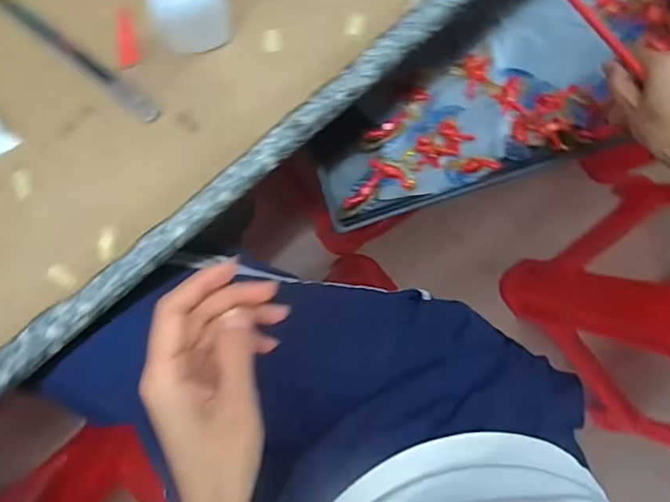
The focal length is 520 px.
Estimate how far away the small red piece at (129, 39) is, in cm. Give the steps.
Edge pixels: (123, 9), (131, 68)
Physical size: about 3.8 cm
Size in pixels = sqrt((131 - 123)^2 + (68 - 9)^2) = 60 px
Distance = focal length * physical size / size in pixels = 520 * 3.8 / 60 = 32.9 cm
